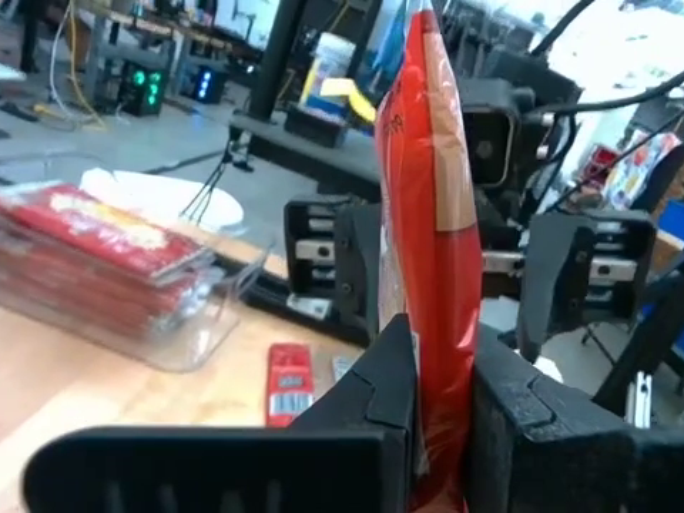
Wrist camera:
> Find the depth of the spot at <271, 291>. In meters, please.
Roughly 0.593 meters.
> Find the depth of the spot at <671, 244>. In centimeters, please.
255.0 centimeters.
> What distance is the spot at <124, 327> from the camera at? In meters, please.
I'd estimate 0.439 meters.
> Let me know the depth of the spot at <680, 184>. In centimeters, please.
Estimated at 334.6 centimeters.
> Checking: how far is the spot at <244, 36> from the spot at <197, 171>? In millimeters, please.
roughly 2191 millimeters
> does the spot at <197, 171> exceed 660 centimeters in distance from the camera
no
